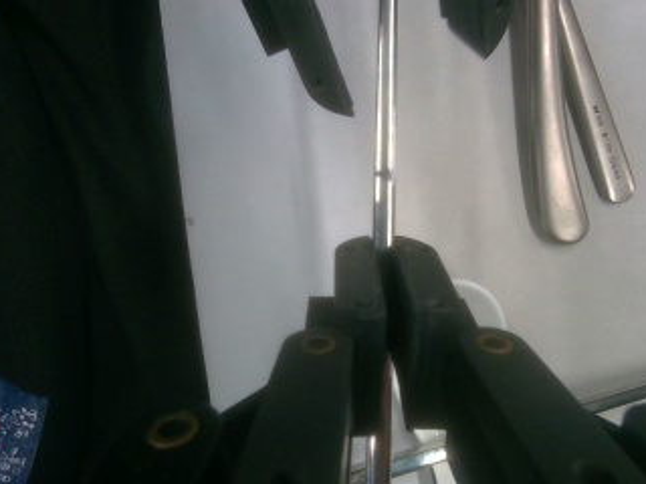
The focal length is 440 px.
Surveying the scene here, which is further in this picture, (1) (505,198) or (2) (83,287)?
(2) (83,287)

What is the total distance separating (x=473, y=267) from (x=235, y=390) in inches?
3.99

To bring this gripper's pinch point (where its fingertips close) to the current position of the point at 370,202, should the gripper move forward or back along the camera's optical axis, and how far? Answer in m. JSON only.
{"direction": "forward", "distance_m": 0.055}

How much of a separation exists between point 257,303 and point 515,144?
0.116 meters

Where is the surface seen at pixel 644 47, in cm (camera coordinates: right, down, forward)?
(12.6, -7.6, 16.5)

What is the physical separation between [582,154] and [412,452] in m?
0.132

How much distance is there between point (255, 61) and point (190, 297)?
0.309ft

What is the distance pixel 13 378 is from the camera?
0.210 meters

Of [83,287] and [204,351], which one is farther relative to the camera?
[83,287]

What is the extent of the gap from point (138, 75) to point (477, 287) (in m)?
0.191

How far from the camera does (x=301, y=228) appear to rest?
0.167m

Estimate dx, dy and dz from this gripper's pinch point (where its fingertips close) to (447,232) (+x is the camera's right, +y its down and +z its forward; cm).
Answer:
(3.4, -1.0, 5.4)

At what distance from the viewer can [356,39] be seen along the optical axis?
0.169 m

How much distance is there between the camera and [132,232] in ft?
0.745

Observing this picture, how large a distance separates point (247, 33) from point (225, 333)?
11.6 centimetres

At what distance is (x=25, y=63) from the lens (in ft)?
0.740

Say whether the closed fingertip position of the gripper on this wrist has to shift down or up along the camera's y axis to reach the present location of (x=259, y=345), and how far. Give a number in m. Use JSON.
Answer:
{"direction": "down", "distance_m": 0.033}

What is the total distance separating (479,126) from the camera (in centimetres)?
16.6

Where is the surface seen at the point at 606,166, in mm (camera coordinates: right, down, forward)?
(109, -29, 163)

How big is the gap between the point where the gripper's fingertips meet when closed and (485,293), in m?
0.071

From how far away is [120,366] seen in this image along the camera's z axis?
23.2 centimetres

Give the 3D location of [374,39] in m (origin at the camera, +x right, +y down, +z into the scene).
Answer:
(0.020, -0.079, 0.169)

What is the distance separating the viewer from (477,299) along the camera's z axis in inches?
6.41

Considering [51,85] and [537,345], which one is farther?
[51,85]

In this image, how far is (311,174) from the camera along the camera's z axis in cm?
16.8
